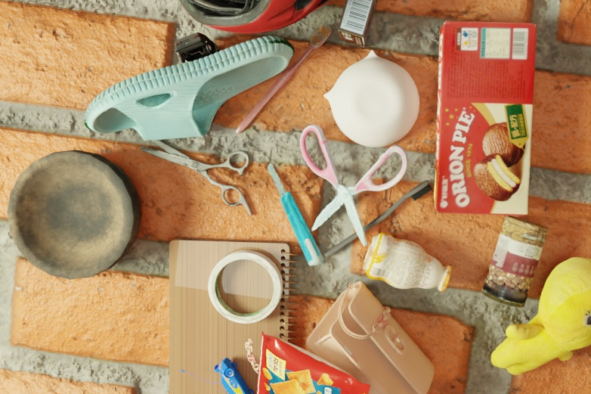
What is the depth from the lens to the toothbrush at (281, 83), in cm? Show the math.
Opposite edges: (330, 26), (235, 130)
Physical size parallel to the image plane ≈ 18.2 cm
Size in the image = √((330 − 235)² + (130 − 26)²) = 141 px
Focal length ≈ 690 px
Distance = focal length × physical size / size in the image = 690 × 18.2 / 141 = 89.1 cm
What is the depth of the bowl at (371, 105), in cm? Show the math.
Opposite edges: (348, 66), (401, 138)
Physical size parallel to the image plane ≈ 11.3 cm
Size in the image = √((401 − 348)² + (138 − 66)²) = 89 px
Distance = focal length × physical size / size in the image = 690 × 11.3 / 89 = 87.6 cm
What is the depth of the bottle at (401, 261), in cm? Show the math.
Opposite edges: (366, 252), (449, 279)
Physical size parallel to the image plane ≈ 11.2 cm
Size in the image = √((449 − 366)² + (279 − 252)²) = 87 px
Distance = focal length × physical size / size in the image = 690 × 11.2 / 87 = 88.8 cm
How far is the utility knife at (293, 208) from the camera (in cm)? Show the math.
Opposite edges: (268, 163), (317, 265)
Physical size parallel to the image plane ≈ 14.8 cm
Size in the image = √((317 − 268)² + (265 − 163)²) = 113 px
Distance = focal length × physical size / size in the image = 690 × 14.8 / 113 = 90.4 cm
